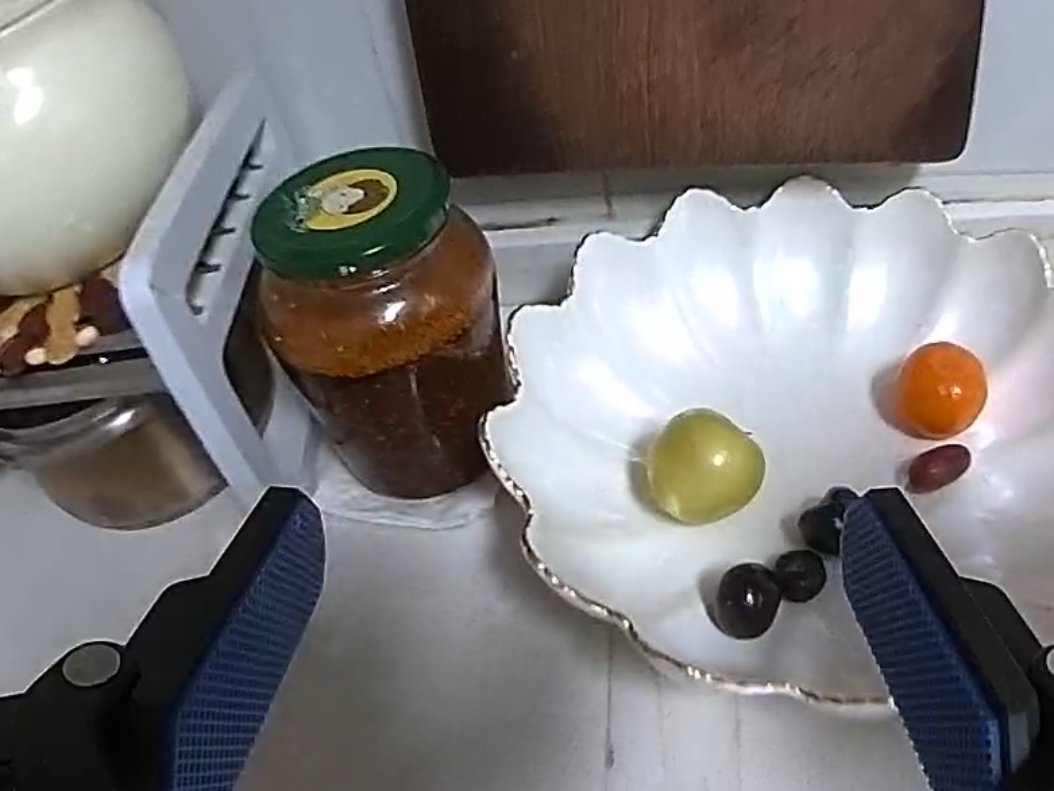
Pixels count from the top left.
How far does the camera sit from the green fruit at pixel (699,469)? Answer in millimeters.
317 mm.
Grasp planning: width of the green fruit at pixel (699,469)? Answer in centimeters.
4.5 cm.
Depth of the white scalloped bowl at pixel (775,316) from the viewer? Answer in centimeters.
42.2 cm.
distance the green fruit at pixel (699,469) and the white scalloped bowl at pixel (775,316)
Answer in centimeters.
13.1 cm.
